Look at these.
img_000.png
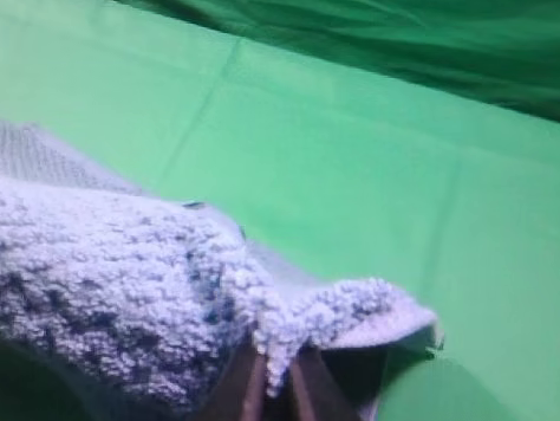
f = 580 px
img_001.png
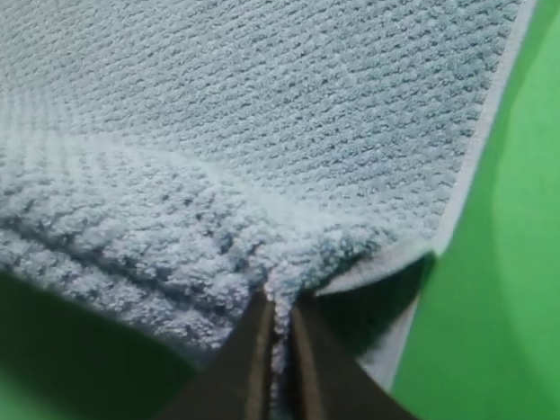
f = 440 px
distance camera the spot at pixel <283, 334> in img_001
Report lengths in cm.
10.7 centimetres
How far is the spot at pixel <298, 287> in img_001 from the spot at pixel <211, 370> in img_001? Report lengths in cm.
3.7 centimetres
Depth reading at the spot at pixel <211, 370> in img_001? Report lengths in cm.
8.1 centimetres
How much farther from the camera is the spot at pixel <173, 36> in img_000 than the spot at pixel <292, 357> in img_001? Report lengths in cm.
48.3 centimetres
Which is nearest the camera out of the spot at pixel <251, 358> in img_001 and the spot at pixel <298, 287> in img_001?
the spot at pixel <251, 358> in img_001
